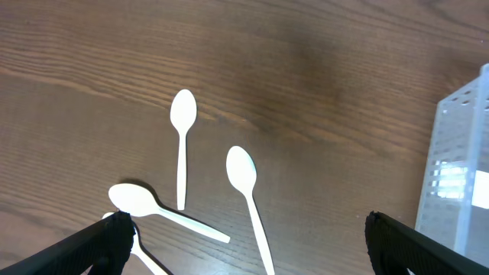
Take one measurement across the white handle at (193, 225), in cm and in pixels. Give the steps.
True size ≈ 10.1 cm
Edge pixels: (159, 211), (229, 240)
Size in the image = √((229 - 159)² + (240 - 211)²) = 76 px
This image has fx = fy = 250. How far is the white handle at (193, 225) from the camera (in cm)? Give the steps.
Depth = focal length · true size / size in the image = 250 · 10.1 / 76 = 33.2 cm
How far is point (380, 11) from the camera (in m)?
0.371
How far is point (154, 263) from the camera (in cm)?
31.6
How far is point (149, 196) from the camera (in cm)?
33.0
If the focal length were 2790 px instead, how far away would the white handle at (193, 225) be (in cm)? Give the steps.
Depth = focal length · true size / size in the image = 2790 · 10.1 / 76 = 370.8 cm
